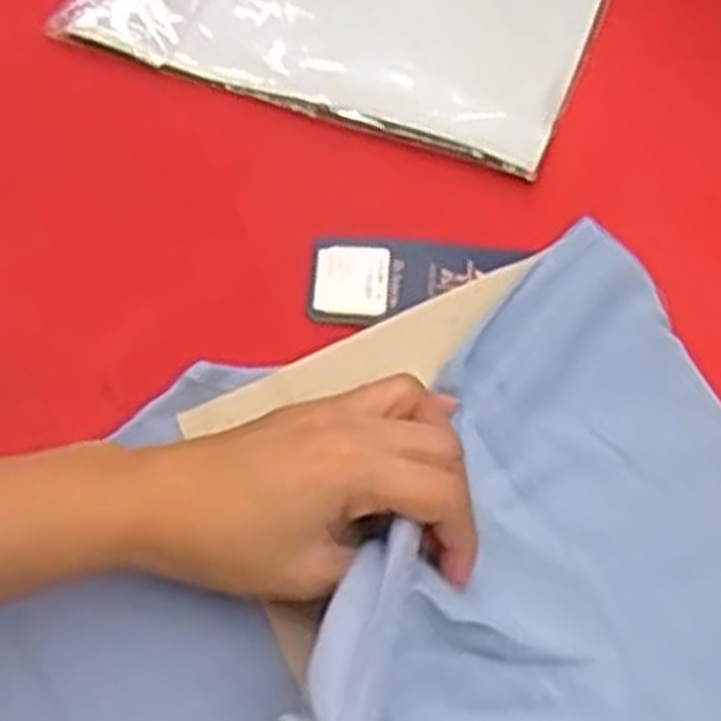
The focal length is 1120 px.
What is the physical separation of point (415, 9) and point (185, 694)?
0.36 metres

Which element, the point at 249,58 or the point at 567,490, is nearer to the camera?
the point at 567,490

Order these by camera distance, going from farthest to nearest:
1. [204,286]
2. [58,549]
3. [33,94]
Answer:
[33,94], [204,286], [58,549]

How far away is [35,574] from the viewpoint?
385mm

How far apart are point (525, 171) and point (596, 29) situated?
105 mm

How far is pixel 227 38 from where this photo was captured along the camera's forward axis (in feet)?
1.90

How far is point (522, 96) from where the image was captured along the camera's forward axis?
1.815 feet

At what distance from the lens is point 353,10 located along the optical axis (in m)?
0.59

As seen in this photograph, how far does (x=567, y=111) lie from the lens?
54.5 centimetres

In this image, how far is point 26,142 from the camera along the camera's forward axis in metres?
0.55

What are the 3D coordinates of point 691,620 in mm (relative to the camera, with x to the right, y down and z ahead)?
(123, 96, 424)

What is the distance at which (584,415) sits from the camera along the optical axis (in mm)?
464

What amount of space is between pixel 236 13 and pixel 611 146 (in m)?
0.21

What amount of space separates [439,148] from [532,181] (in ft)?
0.15

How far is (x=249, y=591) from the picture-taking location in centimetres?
40.2

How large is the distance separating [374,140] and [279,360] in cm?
12.5

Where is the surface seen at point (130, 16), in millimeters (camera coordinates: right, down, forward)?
(-120, -179, 573)

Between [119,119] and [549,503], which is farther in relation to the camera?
[119,119]

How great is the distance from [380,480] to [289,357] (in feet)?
0.34

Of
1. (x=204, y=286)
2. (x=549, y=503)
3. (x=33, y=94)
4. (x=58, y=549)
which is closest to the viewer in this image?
(x=58, y=549)

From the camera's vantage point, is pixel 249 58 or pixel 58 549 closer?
pixel 58 549

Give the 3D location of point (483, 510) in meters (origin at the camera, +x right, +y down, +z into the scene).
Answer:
(0.048, 0.058, 0.444)

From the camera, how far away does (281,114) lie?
54.6cm
